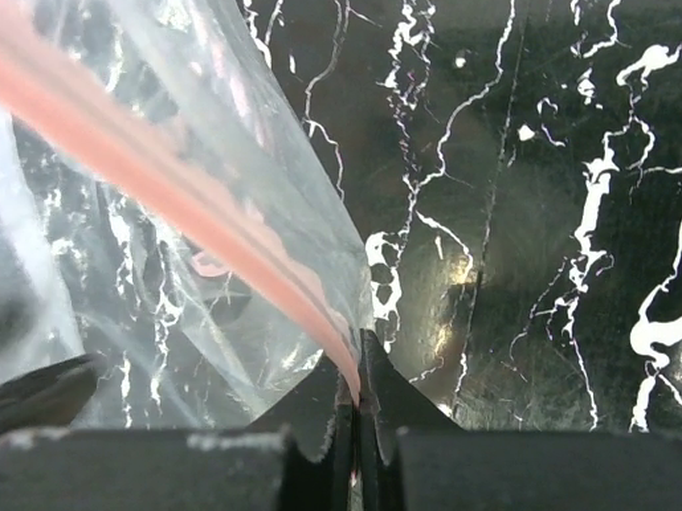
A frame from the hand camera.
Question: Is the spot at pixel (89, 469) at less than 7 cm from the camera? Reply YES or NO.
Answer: YES.

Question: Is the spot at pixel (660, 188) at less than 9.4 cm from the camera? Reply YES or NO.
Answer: NO.

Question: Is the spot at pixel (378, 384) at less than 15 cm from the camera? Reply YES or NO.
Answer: YES.

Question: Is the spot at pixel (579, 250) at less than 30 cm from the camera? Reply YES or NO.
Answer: YES.

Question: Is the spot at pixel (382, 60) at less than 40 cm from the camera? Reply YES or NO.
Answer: YES.

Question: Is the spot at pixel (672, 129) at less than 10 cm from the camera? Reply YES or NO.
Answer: NO.

